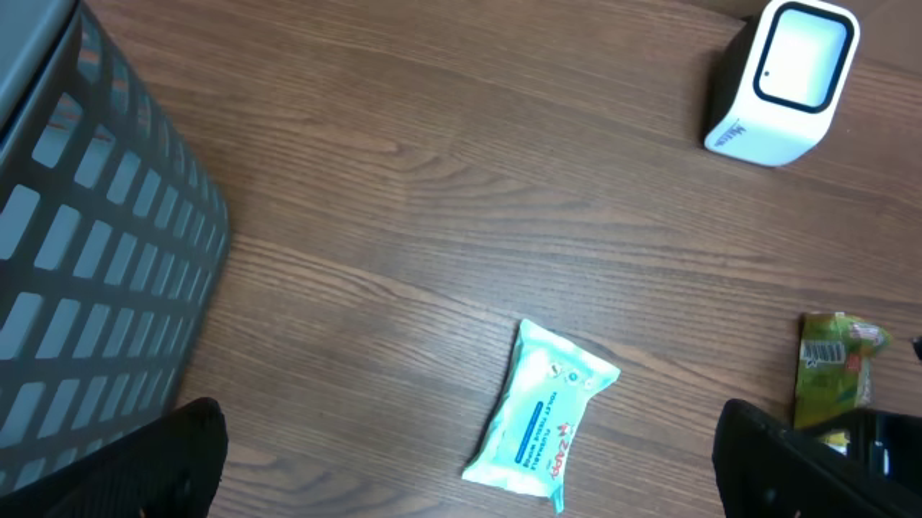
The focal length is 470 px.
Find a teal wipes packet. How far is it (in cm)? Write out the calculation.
Pixel: (558, 374)
Edge pixels: (514, 491), (572, 343)
Size in pixels = sqrt((572 - 514)**2 + (491 - 343)**2) = 159 px
Real size ~ 12.3 cm
Depth = focal length * real size / size in pixels = 470 * 12.3 / 159 = 36.4 cm
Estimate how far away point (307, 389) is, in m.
0.38
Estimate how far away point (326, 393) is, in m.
0.38
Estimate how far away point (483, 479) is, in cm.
36.2
